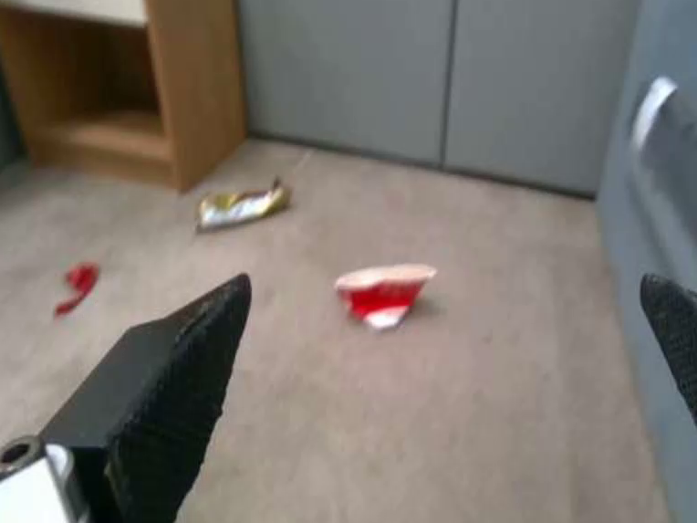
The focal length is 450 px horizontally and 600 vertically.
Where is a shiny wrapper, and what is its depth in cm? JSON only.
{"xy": [223, 209], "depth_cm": 92.3}
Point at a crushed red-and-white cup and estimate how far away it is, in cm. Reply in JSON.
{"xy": [379, 296], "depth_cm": 73.0}
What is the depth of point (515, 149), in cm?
111.2
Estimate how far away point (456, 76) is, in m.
1.068
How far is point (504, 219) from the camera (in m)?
1.000
